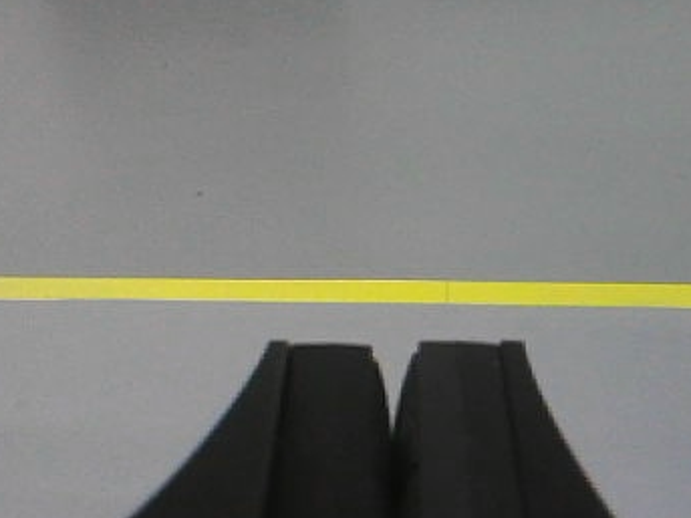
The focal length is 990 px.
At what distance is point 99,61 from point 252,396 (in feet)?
7.29

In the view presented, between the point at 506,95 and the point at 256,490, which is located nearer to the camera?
the point at 256,490

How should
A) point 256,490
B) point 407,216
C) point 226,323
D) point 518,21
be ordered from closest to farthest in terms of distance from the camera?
point 256,490 < point 226,323 < point 407,216 < point 518,21

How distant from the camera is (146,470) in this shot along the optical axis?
1.29 metres

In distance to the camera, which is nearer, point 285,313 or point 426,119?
point 285,313

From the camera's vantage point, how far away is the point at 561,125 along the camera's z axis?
6.160ft

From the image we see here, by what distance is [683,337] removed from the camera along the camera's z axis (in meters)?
1.40

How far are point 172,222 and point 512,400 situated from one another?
1627 millimetres

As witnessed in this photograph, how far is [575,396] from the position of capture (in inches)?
52.24

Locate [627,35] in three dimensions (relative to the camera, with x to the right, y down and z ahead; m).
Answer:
(0.633, -0.501, 2.180)

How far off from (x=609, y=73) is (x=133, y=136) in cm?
97.5

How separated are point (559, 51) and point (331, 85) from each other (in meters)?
0.51

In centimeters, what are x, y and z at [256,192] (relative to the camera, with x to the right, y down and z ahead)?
(-15.7, -11.8, 176.5)

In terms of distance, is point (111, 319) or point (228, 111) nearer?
point (111, 319)

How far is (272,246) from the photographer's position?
1.63m

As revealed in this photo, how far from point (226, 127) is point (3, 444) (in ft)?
2.68

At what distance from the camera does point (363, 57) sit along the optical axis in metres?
2.17

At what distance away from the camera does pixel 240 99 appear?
80.50 inches

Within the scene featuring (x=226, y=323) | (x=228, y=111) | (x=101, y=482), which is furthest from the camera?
(x=228, y=111)

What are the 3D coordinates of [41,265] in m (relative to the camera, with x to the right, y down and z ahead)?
(-0.486, 0.007, 1.642)

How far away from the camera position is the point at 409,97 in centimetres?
200.6

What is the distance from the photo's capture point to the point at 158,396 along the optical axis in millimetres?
1386

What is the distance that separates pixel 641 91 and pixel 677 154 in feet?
0.81
